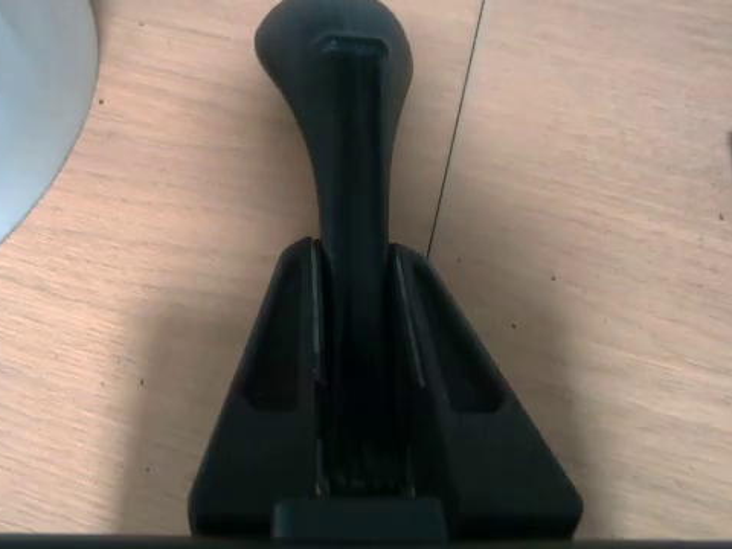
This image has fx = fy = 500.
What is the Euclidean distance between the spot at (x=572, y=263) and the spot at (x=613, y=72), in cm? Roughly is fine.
8 cm
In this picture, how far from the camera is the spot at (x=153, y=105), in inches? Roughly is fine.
6 in
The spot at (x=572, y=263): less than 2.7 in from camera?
no
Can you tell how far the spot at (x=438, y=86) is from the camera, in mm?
171 mm
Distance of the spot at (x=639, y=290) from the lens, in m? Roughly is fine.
0.15 m
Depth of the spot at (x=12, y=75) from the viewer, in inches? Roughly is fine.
4 in
